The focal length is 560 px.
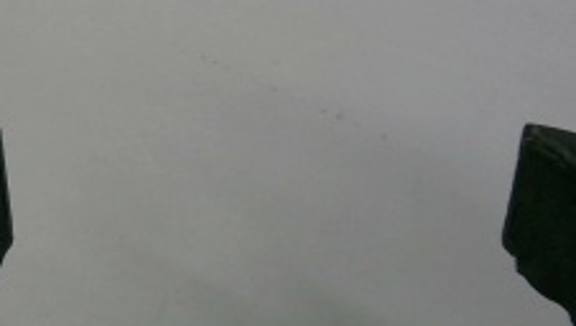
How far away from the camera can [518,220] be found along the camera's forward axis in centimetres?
9.7

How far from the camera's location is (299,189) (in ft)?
0.517

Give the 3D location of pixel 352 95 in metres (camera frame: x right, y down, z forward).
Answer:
(0.020, -0.022, 0.182)

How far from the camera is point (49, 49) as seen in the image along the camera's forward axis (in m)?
0.186

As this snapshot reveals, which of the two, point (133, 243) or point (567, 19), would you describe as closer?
point (133, 243)

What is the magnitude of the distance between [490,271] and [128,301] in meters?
0.089

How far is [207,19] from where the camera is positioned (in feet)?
0.664

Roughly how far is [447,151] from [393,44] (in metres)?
0.049

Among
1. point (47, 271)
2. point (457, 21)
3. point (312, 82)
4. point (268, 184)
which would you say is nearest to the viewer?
point (47, 271)

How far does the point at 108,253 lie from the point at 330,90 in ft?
0.286

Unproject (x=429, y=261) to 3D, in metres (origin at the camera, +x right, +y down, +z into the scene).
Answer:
(0.034, 0.024, 0.148)

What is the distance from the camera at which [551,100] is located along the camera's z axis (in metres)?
0.187

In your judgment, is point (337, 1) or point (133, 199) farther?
point (337, 1)

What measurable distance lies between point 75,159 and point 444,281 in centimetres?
10.5

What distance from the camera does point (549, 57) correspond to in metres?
0.201

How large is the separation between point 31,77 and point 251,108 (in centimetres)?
7.6

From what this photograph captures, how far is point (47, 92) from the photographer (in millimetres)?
173

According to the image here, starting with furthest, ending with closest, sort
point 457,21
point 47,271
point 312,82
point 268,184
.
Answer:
point 457,21 → point 312,82 → point 268,184 → point 47,271

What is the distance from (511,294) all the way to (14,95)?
153mm

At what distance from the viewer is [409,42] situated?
0.201 m

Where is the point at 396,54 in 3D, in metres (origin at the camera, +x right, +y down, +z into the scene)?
(0.037, -0.038, 0.196)

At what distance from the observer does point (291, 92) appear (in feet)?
0.594
